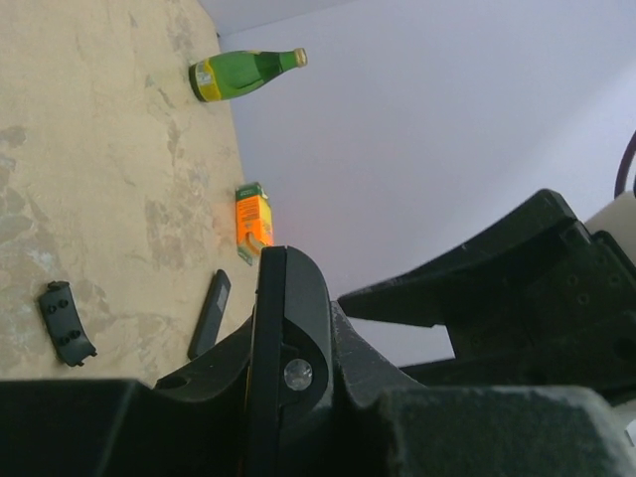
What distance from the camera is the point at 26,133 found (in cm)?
28.4

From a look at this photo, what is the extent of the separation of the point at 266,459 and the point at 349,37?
89.1cm

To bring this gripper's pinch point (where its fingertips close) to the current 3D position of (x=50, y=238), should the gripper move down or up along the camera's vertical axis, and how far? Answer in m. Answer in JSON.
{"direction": "up", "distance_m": 0.026}

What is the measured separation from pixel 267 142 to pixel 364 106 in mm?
219

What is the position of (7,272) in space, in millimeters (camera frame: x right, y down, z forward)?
(-206, 20, 249)

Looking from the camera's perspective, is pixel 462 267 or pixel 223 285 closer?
pixel 462 267

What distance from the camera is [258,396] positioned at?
67 millimetres

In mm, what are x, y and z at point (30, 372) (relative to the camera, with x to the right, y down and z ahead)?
(-193, 86, 251)

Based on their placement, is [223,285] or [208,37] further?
[208,37]

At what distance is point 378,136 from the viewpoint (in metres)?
0.812

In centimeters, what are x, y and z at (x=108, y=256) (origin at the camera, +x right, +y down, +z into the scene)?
(-19.5, 1.4, 34.8)

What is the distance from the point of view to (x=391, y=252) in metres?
0.812

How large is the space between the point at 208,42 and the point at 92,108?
1.475 feet

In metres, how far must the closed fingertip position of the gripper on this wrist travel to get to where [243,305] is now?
0.542

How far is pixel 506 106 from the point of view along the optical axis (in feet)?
2.548

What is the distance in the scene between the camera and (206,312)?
0.501 m

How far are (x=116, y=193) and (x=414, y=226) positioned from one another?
22.83 inches

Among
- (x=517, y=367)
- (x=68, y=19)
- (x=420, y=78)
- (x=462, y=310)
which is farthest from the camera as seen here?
(x=420, y=78)

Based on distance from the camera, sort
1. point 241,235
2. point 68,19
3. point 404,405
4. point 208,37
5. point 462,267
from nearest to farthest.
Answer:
point 404,405, point 462,267, point 68,19, point 241,235, point 208,37

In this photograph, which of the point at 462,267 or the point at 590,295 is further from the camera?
the point at 462,267

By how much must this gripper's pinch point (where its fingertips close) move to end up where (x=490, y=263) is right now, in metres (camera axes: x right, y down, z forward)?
(0.089, -0.014, 0.039)

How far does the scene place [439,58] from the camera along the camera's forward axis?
79.3 centimetres

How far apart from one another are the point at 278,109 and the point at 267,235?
0.296 m

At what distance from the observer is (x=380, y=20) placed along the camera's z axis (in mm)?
807

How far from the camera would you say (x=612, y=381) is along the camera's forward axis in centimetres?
13.4

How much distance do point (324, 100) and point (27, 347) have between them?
2.327 feet

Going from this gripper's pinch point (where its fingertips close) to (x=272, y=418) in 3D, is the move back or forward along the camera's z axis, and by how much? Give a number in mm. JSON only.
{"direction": "back", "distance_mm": 83}
